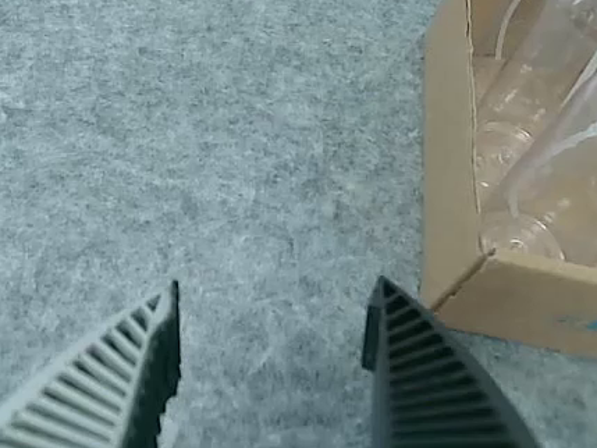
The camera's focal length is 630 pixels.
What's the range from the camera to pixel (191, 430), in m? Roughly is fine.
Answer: 0.19 m, roughly.
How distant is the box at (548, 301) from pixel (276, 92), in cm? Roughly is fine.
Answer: Around 12 cm.
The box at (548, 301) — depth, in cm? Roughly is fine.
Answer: Close to 19 cm.
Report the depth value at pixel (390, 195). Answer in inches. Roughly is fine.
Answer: Pixel (390, 195) sits about 9 in away.
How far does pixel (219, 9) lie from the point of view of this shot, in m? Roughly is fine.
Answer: That's 0.26 m.
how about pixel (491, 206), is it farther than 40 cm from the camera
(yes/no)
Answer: No
